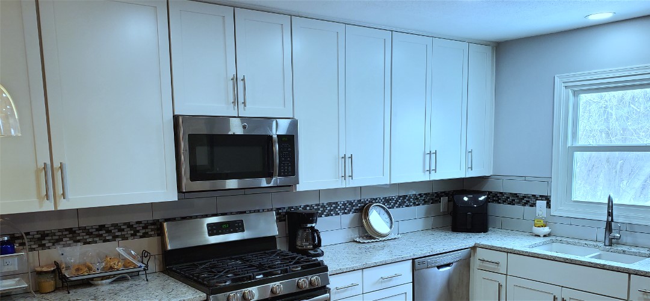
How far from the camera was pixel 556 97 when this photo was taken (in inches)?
127

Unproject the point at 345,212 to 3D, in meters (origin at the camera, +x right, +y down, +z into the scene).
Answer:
(0.15, 0.46, 3.19)

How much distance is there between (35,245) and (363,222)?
6.67 feet

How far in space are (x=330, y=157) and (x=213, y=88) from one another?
0.85 metres

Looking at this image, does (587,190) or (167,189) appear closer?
(167,189)

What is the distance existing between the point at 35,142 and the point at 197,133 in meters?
0.69

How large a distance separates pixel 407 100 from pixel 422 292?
1.32 metres

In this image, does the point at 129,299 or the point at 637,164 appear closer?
the point at 129,299

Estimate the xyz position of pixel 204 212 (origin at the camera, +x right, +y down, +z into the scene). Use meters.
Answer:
(-0.72, 0.37, 2.61)

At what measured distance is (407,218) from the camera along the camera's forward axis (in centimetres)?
353

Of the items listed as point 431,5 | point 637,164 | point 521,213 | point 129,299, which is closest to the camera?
point 129,299

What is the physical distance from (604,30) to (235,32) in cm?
248

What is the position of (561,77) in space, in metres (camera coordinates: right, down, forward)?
(1.74, -0.53, 3.20)

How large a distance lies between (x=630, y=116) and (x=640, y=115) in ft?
0.19

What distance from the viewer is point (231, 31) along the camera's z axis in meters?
2.34

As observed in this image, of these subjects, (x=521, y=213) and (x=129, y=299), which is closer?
(x=129, y=299)

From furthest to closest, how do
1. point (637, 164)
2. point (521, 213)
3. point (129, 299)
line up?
point (521, 213)
point (637, 164)
point (129, 299)

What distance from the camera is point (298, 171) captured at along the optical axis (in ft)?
8.46

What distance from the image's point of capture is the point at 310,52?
104 inches

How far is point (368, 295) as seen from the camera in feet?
8.66

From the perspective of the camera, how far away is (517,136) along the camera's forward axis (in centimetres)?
347

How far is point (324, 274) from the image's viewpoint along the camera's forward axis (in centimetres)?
238

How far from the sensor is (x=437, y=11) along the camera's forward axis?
2594 mm
